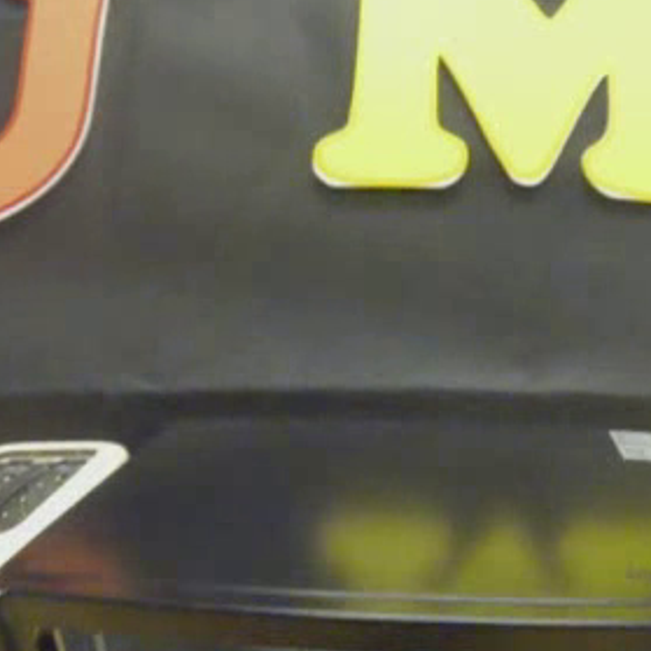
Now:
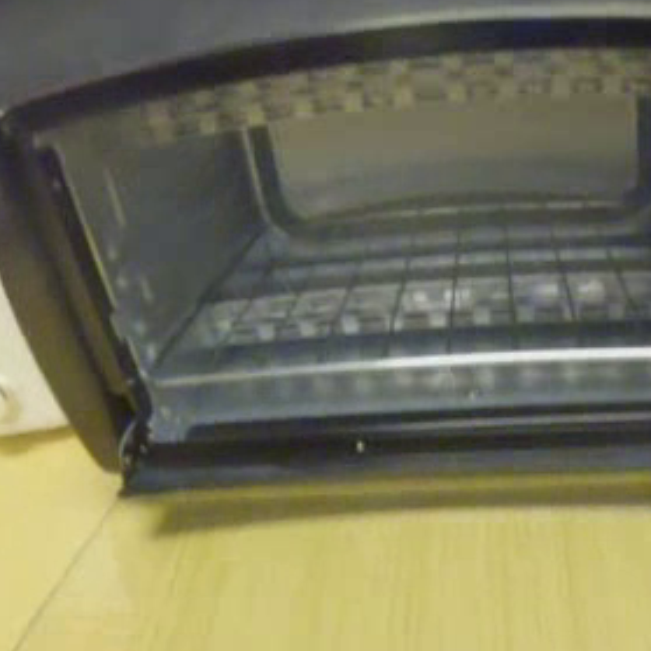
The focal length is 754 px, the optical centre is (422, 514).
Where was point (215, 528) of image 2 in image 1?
out of view
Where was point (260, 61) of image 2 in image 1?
[266, 632]
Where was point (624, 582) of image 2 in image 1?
out of view
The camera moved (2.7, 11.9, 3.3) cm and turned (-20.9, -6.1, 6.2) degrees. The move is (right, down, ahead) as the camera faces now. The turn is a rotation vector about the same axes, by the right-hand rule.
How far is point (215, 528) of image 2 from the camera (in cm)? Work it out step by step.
Match in image 1: out of view, so can't triangulate
Depth ≈ 30.7 cm
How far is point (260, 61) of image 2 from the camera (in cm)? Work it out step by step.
Match in image 1: (266, 632)
Lens distortion: too large to triangulate
Depth ≈ 18.1 cm
